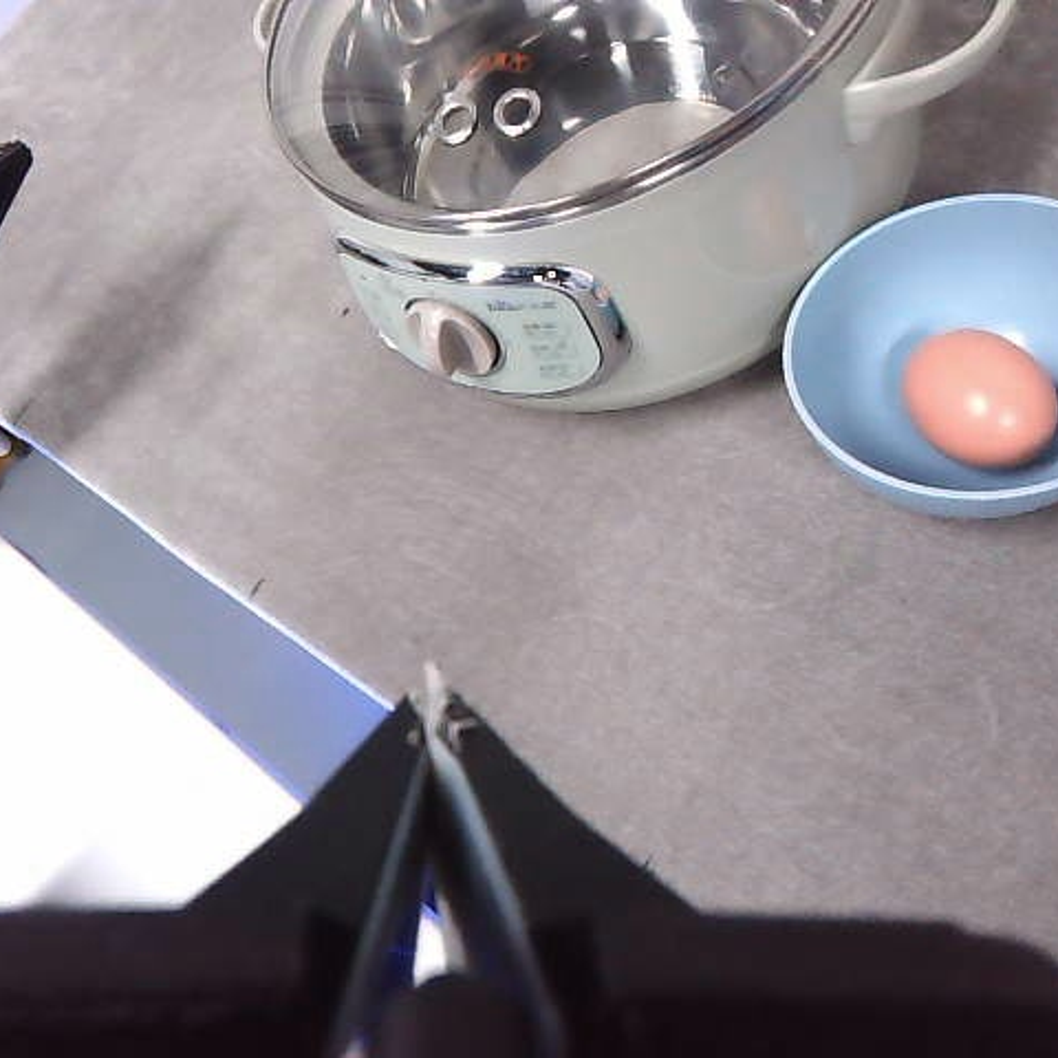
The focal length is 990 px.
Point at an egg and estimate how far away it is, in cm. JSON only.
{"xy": [984, 395], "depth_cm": 34.1}
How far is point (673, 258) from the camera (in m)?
0.334
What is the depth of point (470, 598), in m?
0.421
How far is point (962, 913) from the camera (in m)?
0.309
